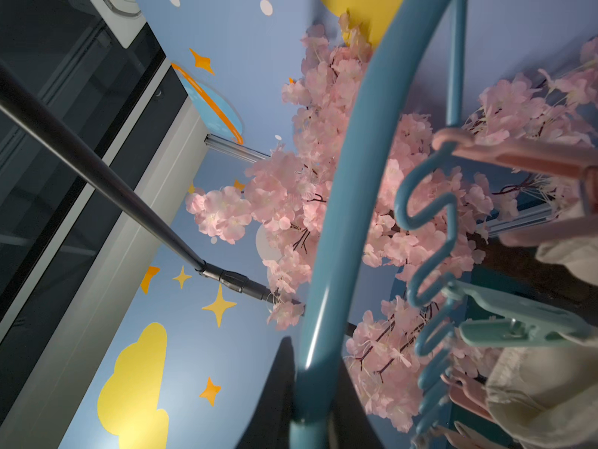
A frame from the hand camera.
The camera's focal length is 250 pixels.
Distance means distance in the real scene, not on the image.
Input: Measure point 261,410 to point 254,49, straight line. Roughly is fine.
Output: Somewhere around 0.51 m.
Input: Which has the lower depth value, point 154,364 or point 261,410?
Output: The closer one is point 261,410.
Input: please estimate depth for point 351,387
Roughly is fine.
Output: The depth is 0.07 m.
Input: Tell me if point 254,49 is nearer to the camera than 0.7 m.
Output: yes
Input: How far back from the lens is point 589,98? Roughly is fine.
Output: Close to 0.24 m.
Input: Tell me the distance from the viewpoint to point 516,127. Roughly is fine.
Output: 0.30 m, roughly.
